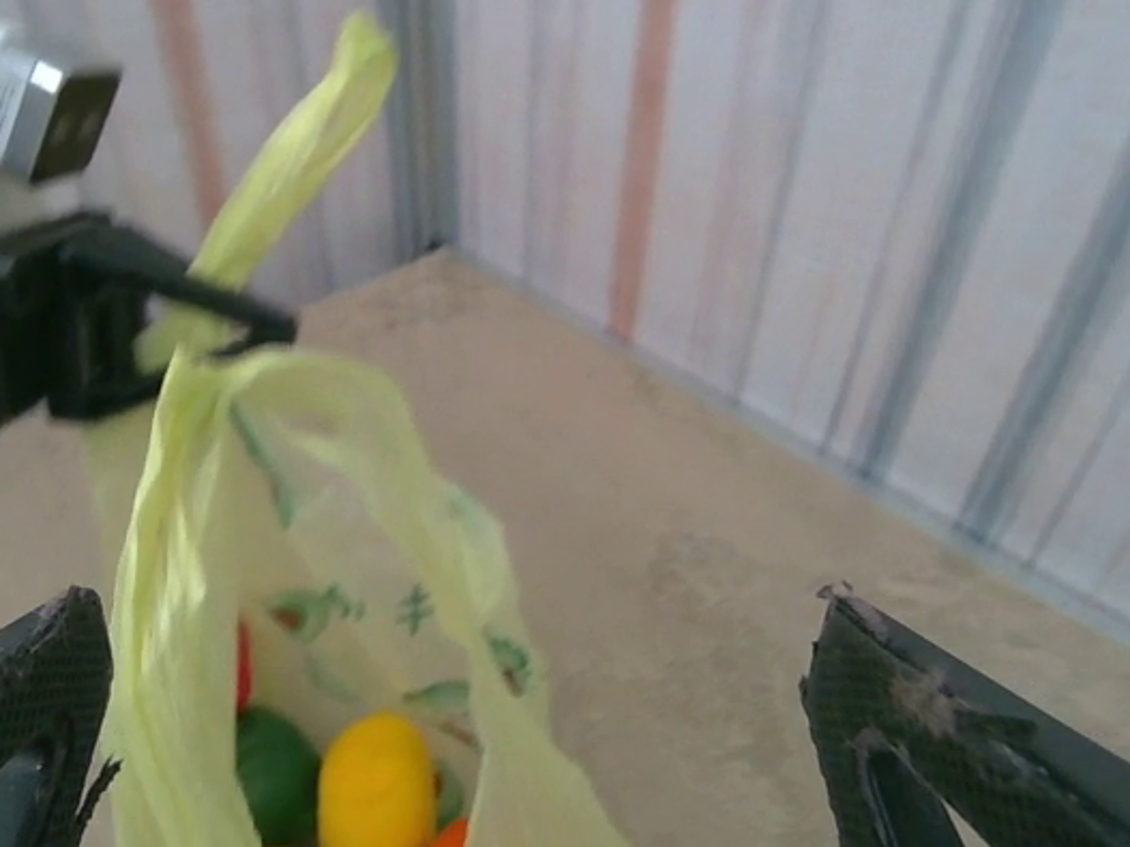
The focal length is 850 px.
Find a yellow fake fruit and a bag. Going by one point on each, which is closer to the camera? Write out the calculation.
Yellow fake fruit: pixel (378, 798), depth ≈ 39.8 cm
Bag: pixel (292, 509), depth ≈ 33.8 cm
Depths: 33.8 < 39.8
Closer: bag
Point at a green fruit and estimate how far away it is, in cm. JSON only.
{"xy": [277, 760], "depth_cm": 42.5}
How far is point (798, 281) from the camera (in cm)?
66.6
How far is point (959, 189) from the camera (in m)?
0.55
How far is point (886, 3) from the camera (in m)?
0.54
